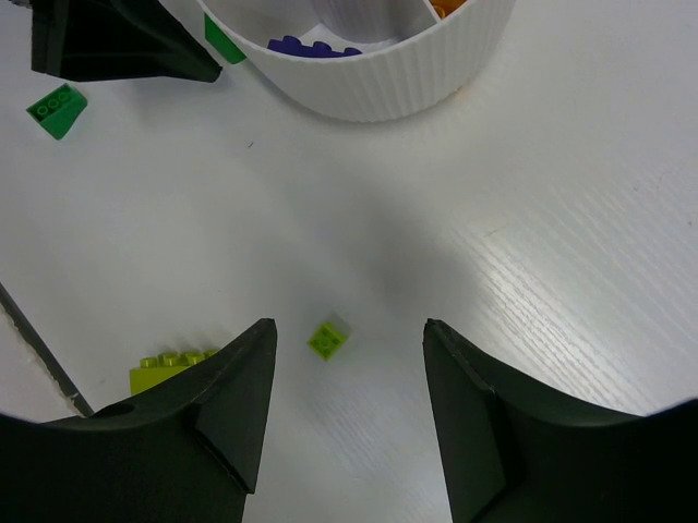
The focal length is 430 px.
**Let me know the depth of point (165, 48).**
0.210 m

**How big is the depth gap between point (29, 34) and point (339, 94)?**
0.116 m

**I'd like the distance from the camera to point (507, 304).**
0.233 m

**Guess how far point (189, 470) is from the lens.**
0.070 m

**For this photo, is point (243, 43) or point (201, 496) closer to the camera?**
Point (201, 496)

